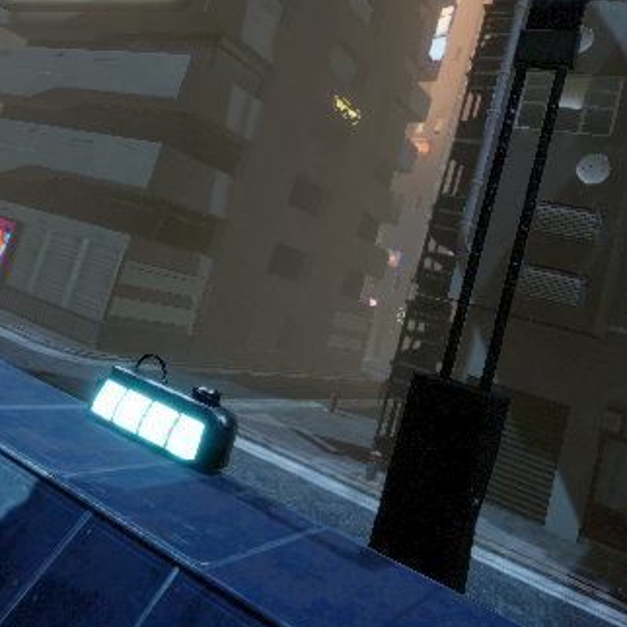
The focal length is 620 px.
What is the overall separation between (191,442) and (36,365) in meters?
12.4

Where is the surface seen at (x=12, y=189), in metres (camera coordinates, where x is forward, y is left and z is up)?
(25.19, 11.86, 5.07)

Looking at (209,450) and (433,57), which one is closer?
(209,450)

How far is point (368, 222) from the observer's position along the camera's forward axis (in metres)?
31.6

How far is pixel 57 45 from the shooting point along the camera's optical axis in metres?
25.2

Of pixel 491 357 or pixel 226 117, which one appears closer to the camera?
pixel 491 357

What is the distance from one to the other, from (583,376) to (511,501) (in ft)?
10.0

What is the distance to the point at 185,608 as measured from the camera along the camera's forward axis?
313 cm

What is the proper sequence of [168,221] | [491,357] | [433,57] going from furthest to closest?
[433,57] → [168,221] → [491,357]

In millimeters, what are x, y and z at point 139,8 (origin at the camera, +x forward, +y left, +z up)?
(20482, 5966, 10506)

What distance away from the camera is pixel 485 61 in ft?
48.8

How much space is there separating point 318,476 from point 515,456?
4314 millimetres

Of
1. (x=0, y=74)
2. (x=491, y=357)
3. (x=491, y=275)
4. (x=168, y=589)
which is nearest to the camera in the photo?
(x=168, y=589)

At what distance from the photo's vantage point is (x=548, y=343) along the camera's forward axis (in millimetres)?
13481

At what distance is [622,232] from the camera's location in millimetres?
12250

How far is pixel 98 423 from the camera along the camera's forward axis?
16.7ft

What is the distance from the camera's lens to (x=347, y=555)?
3.86m

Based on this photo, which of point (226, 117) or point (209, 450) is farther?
point (226, 117)

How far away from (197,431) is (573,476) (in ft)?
35.0

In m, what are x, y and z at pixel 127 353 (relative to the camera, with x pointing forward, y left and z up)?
(20.22, 5.67, -1.06)

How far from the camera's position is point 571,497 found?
12996 millimetres

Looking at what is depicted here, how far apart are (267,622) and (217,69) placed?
2049 centimetres

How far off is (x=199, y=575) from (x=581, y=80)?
12.5 meters
